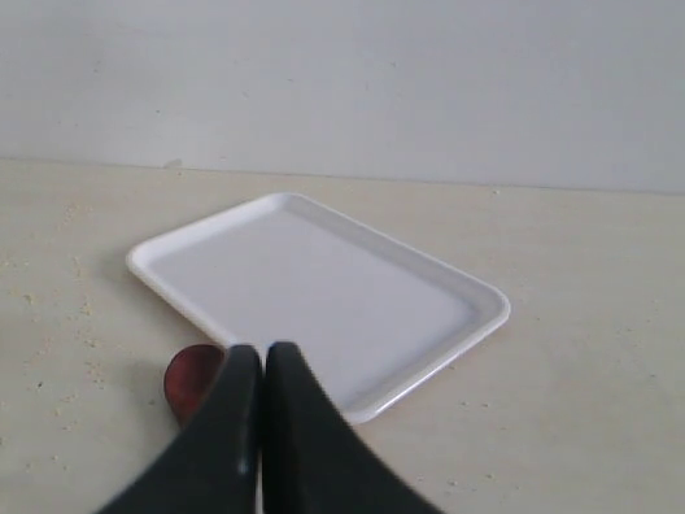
Query: distance from fingertips to the small dark reddish-brown wooden spoon, in metres? Return JSON.
Result: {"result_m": 0.282}
Query: Where does the tray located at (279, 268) sit laterally compared with the fingertips, in metres? Return JSON. Use signs: + is right.
Result: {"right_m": 0.015}
Query: Is the gripper going to be short of the tray even after moving 0.18 m in the direction it points? Return JSON.
Result: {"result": true}
